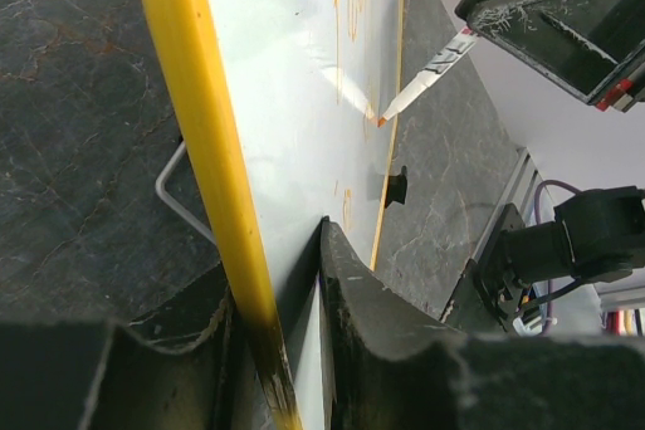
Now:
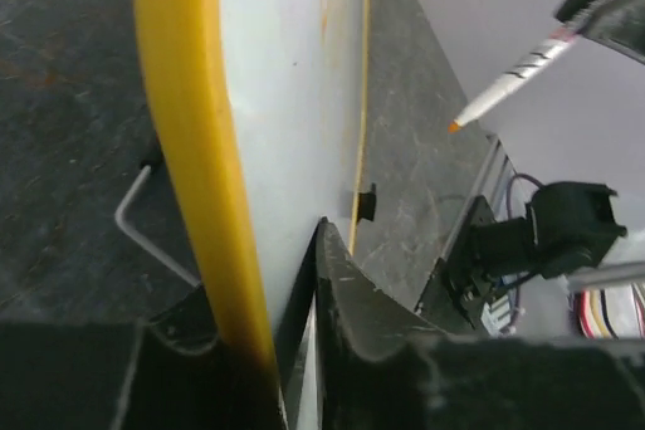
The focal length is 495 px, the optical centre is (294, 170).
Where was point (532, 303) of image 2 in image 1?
[564, 316]
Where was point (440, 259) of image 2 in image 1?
[471, 260]
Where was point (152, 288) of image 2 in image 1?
[197, 249]
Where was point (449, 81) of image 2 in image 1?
[478, 91]
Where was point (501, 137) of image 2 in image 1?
[530, 151]
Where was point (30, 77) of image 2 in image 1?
[92, 44]
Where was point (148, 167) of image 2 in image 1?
hidden
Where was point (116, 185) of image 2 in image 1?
[165, 150]
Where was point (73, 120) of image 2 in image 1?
[129, 86]
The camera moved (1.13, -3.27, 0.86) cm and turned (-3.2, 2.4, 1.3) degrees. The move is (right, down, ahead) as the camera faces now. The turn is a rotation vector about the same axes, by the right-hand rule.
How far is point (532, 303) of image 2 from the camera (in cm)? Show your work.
In image 1: (564, 316)
Lens distortion: small
Without the rotation = (564, 316) rotated by (3.2, -2.4, -1.3) degrees = (537, 278)
Parallax in y = 278 − 303 = -25 px
Pixels from centre = 278 − 170 = 108 px
Depth = (focal length × move down − pixels from centre × move ahead) / parallax = (495 × (-3.27) − 108 × 0.86) / (-25) = (-1618.65 − 92.88) / (-25) = -1711.53 / (-25) = 68.5 cm
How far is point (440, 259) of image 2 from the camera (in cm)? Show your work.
In image 1: (471, 260)
Lens distortion: small
Without the rotation = (471, 260) rotated by (3.2, -2.4, -1.3) degrees = (448, 227)
Parallax in y = 227 − 259 = -32 px
Pixels from centre = 227 − 170 = 57 px
Depth = (focal length × move down − pixels from centre × move ahead) / parallax = (495 × (-3.27) − 57 × 0.86) / (-32) = (-1618.65 − 49.02) / (-32) = -1667.67 / (-32) = 52.1 cm
